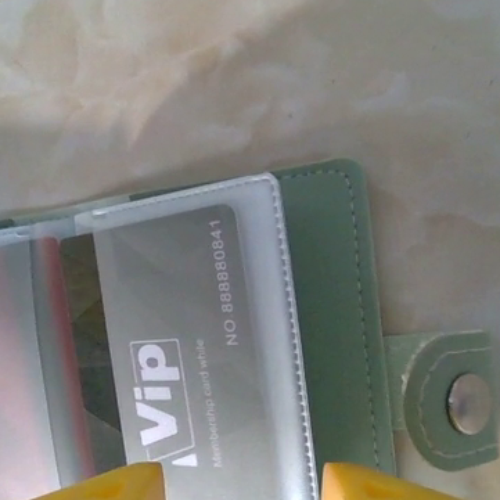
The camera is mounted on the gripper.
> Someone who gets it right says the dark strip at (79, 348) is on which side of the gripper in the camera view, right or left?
left
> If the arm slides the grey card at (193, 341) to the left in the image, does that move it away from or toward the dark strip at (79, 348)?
toward
